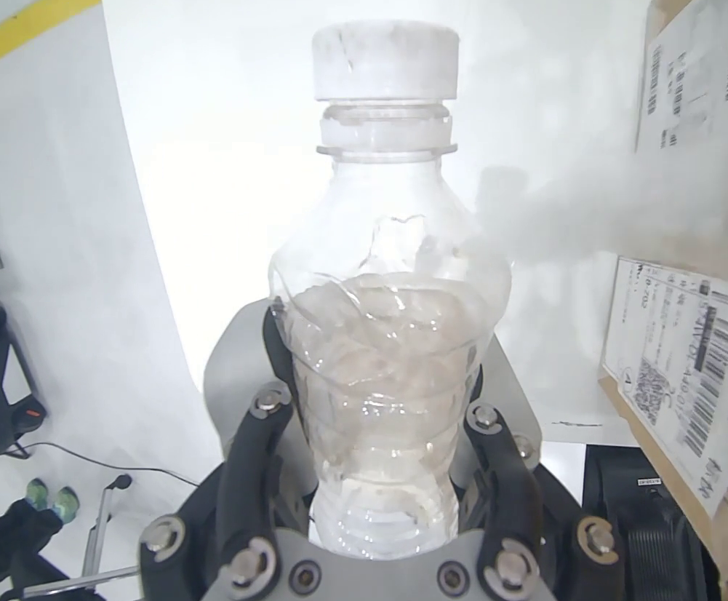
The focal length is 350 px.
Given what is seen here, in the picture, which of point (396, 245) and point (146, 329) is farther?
point (146, 329)

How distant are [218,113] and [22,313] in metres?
1.723

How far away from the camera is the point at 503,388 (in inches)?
3.94

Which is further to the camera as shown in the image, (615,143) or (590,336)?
(590,336)

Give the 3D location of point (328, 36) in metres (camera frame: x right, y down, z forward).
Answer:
(-0.008, -0.056, 0.078)

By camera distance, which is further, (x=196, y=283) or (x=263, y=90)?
(x=196, y=283)

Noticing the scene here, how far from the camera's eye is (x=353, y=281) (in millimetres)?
85

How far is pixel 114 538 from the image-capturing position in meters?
1.578

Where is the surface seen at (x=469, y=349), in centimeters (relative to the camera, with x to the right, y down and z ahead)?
(2.9, 1.3, 9.3)

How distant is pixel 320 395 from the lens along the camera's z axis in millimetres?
97

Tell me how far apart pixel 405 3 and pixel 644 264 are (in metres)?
0.214

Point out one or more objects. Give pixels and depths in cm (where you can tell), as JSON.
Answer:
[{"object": "white cap", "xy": [384, 60], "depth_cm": 7.4}, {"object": "clear plastic bottle", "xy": [384, 237]}]

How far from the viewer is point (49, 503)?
1733 millimetres

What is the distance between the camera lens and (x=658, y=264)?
0.166m

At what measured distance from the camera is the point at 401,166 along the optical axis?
0.275 feet

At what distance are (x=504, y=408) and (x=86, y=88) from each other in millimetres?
1429

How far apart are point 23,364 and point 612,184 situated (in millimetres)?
2101

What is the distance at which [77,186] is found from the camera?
114.5 cm
